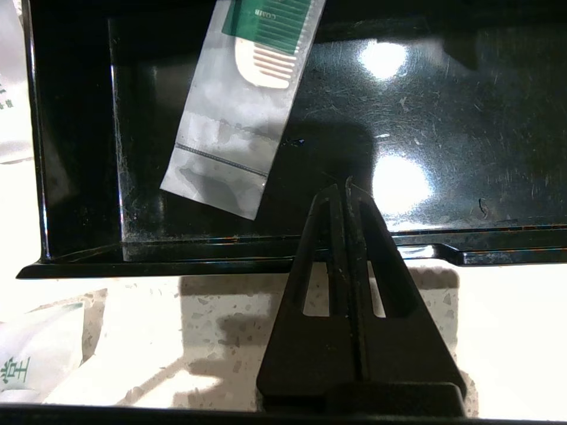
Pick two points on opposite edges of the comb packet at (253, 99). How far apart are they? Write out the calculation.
Actual span ≈ 4.1 cm
Edges: (191, 79), (290, 111)
Apparent span = √((290 - 191)² + (111 - 79)²) = 104 px
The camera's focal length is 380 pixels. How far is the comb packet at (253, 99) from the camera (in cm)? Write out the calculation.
Distance from the camera = focal length × actual span / apparent span = 380 × 4.1 / 104 = 15.0 cm
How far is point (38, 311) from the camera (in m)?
0.16
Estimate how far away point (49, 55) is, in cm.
12.2
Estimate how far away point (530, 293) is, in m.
0.15
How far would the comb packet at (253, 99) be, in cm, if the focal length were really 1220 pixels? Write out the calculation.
Distance from the camera = focal length × actual span / apparent span = 1220 × 4.1 / 104 = 48.1 cm
